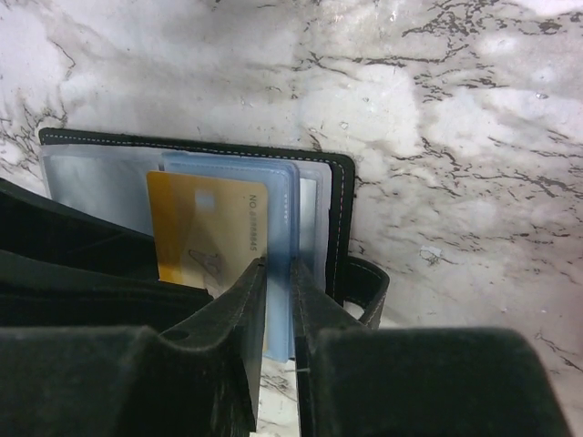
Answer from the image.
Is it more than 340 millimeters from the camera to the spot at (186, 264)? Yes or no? no
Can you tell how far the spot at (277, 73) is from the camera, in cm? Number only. 13.0
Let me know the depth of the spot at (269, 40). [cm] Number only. 12.6
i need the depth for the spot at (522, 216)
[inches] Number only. 4.6
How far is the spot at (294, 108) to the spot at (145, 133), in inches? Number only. 2.9
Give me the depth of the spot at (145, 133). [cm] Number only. 16.2
